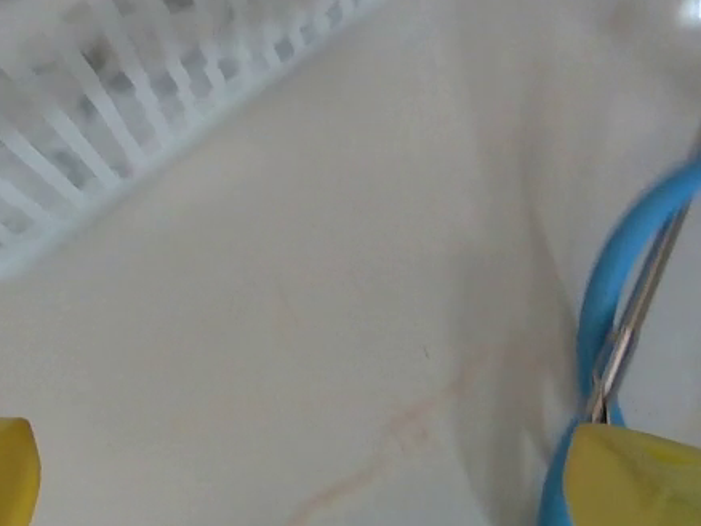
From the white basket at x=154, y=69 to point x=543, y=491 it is 139 mm.
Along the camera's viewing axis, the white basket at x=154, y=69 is 144 mm out.
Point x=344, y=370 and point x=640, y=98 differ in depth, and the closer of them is point x=344, y=370.
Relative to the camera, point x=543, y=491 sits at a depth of 161 mm.
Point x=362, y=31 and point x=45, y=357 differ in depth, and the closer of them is point x=45, y=357.
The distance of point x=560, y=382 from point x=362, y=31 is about 133 mm.
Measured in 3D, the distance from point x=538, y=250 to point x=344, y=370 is 65 mm.
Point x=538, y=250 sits 186 mm from the camera.
